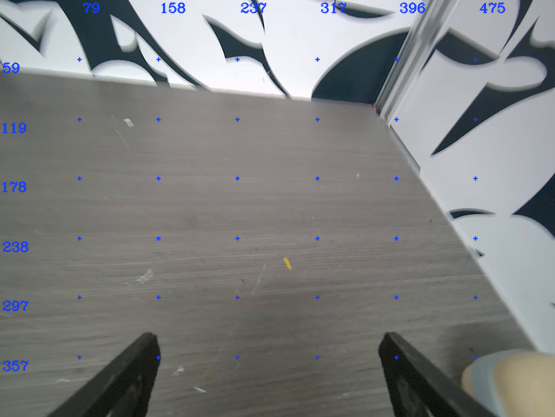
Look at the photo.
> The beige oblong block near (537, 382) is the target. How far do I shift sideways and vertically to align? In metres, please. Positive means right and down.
[0.169, 0.069]
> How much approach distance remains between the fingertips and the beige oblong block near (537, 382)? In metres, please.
0.022
